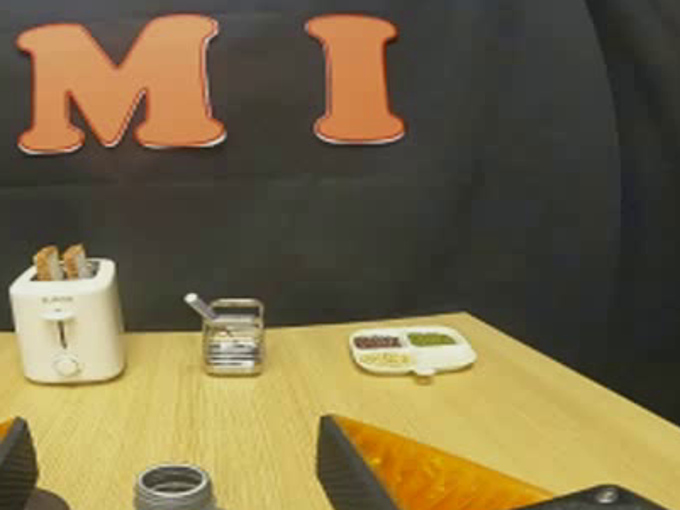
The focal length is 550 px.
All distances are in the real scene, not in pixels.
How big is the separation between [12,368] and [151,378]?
233 millimetres

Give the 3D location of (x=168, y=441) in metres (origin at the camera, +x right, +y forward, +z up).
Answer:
(-0.178, 0.562, -0.245)

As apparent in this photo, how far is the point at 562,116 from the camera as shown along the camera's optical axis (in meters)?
1.06

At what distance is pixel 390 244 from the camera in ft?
3.28

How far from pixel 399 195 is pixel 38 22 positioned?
756 millimetres

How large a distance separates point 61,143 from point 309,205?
454 mm

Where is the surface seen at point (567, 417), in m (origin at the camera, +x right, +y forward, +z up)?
(0.294, 0.596, -0.221)

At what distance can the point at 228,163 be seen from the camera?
910 millimetres

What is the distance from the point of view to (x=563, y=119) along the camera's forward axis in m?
1.06

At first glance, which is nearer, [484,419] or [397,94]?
[484,419]

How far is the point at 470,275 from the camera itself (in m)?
1.05

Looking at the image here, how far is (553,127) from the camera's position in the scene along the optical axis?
3.466ft

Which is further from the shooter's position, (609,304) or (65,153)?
(609,304)

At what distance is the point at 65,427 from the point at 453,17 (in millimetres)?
1044

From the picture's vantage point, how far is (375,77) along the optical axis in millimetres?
954

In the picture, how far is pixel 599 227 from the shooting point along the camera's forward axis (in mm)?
1116

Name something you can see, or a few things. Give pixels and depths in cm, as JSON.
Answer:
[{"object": "worktop", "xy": [248, 417], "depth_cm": 63.7}]
